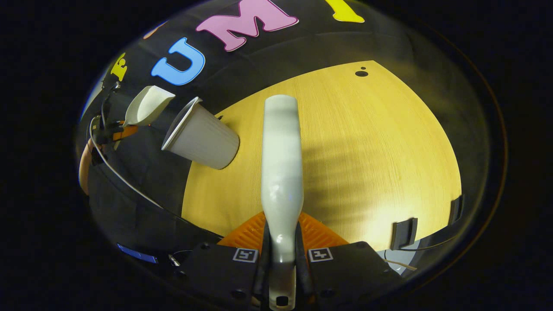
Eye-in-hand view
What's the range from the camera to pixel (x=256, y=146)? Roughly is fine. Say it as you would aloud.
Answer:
forty-eight centimetres
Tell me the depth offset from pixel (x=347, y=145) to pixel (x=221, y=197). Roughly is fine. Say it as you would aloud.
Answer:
fourteen centimetres
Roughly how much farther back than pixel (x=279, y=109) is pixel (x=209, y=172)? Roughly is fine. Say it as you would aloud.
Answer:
forty-six centimetres
